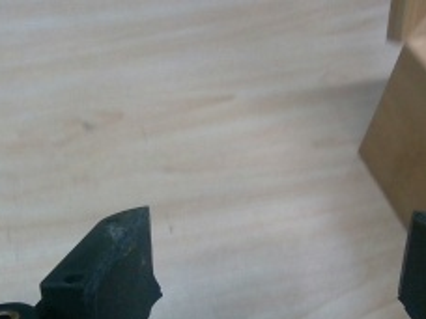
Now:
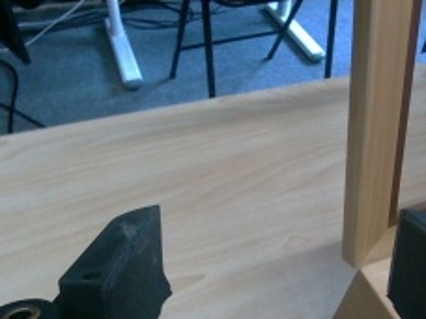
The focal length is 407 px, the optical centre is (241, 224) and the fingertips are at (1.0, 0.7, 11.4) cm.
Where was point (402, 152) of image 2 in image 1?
out of view
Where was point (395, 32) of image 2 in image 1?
out of view
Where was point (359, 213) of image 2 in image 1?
out of view
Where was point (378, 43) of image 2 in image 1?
out of view
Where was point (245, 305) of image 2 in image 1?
[276, 122]
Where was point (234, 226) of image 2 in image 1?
[268, 59]
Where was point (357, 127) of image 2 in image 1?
out of view
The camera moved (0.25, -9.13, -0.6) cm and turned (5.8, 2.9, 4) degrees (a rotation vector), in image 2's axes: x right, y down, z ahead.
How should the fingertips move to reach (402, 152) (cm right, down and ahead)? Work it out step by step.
In image 1: out of view, so can't triangulate
Estimated depth ≈ 18.6 cm
Right of the camera = (x - centre x) · depth / focal length = (402 - 241) · 18.6 / 407 = 7.4 cm
Down from the camera = (y - centre y) · depth / focal length = (152 - 224) · 18.6 / 407 = -3.3 cm
Offset = (right, down, depth) - fingertips = (7.4, -3.3, 18.6) - (1.0, 0.7, 11.4) = (6.4, -4.0, 7.2) cm
Between the fingers? no
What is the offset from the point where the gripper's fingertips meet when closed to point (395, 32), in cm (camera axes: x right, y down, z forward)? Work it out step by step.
In image 1: out of view, so can't triangulate
Estimated depth ≈ 15.9 cm
Right of the camera = (x - centre x) · depth / focal length = (395 - 241) · 15.9 / 407 = 6.0 cm
Down from the camera = (y - centre y) · depth / focal length = (32 - 224) · 15.9 / 407 = -7.5 cm
Offset = (right, down, depth) - fingertips = (6.0, -7.5, 15.9) - (1.0, 0.7, 11.4) = (5.0, -8.2, 4.5) cm
Between the fingers? no
